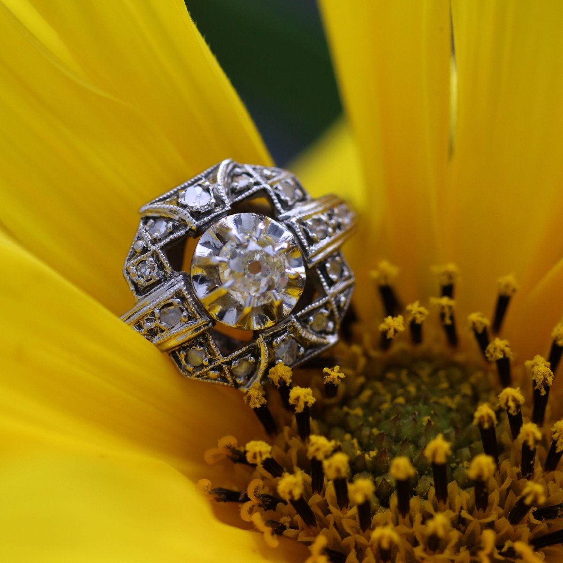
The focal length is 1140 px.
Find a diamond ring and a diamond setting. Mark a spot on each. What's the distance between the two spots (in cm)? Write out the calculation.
Diamond ring: pixel (239, 273), depth ≈ 6.3 cm
Diamond setting: pixel (248, 271), depth ≈ 6.3 cm
Gap across the image ≈ 0.0 cm
Depth gap = 6.3 - 6.3 = 0.0 cm
Total distance = √(gap across the image² + depth gap²) = √(0.0² + 0.0²) = 0.0 cm
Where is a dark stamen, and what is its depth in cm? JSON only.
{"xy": [500, 312], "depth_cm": 7.0}
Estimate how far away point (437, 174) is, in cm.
7.2
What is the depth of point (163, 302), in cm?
6.2
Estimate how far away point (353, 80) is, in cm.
6.9
